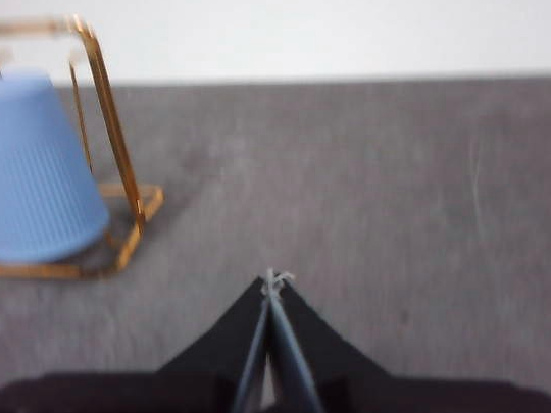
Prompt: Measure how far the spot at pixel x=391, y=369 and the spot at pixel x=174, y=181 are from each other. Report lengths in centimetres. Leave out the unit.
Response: 28.3

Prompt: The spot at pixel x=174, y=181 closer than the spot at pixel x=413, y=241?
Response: Nope

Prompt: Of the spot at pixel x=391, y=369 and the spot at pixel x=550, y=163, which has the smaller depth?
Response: spot at pixel x=391, y=369

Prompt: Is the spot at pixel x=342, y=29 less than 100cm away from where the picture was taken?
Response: Yep

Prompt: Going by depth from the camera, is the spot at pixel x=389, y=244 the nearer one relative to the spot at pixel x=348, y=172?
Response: Yep

